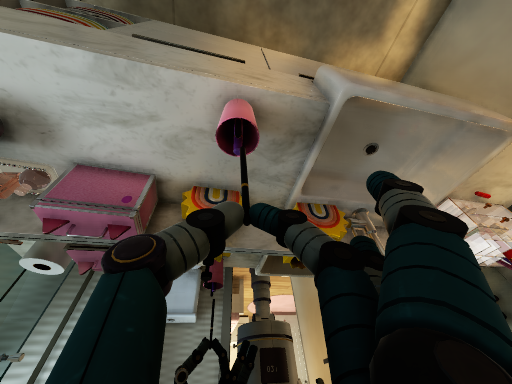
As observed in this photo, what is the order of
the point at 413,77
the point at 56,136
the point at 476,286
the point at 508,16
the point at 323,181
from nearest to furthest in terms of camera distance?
the point at 476,286 < the point at 56,136 < the point at 323,181 < the point at 508,16 < the point at 413,77

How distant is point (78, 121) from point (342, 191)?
66.1 cm

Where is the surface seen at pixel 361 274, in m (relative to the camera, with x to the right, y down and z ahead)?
(0.061, 0.048, 0.115)

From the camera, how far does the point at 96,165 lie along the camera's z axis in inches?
18.28

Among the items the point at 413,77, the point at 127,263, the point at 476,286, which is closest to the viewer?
the point at 476,286

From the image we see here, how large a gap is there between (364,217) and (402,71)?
3.409 feet

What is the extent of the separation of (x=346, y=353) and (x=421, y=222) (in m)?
0.069

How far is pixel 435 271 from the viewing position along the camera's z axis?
6.6 centimetres

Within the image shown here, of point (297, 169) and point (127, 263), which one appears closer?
point (127, 263)

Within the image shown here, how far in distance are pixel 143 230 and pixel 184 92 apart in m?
0.318

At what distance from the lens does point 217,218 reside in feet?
0.529

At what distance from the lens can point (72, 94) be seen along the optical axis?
35.9 centimetres

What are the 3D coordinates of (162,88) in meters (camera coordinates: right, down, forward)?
(-0.169, -0.187, 0.360)

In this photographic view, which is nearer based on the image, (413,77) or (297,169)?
(297,169)

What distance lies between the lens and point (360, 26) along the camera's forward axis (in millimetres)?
963

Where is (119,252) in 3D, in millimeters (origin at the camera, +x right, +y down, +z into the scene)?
(-79, 35, 114)

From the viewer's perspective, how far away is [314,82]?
489 mm

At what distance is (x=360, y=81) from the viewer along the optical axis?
0.391 m

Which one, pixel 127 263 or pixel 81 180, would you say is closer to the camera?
pixel 127 263

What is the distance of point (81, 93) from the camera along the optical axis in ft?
1.176

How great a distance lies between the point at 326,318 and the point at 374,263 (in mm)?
103

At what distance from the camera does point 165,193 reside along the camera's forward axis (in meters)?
0.536

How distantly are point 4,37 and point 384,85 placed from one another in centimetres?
66.2
